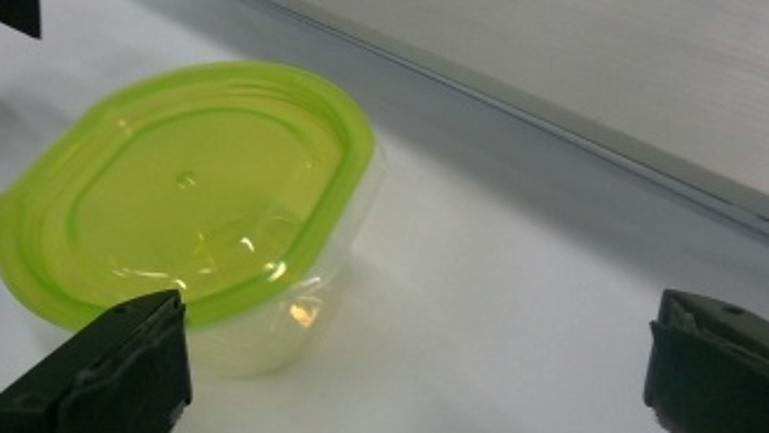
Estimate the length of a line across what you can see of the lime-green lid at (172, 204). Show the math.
Physical span: about 10.9 cm
Edge pixels: (10, 286), (361, 110)
Apparent span = sqrt((361 - 10)^2 + (286 - 110)^2) = 393 px
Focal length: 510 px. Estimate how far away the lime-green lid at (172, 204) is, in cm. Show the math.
Depth = focal length * physical span / apparent span = 510 * 10.9 / 393 = 14.1 cm
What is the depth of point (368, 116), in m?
0.246
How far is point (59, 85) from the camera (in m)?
0.299
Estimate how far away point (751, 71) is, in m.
0.205
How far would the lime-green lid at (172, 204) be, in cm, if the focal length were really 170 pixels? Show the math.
Depth = focal length * physical span / apparent span = 170 * 10.9 / 393 = 4.7 cm
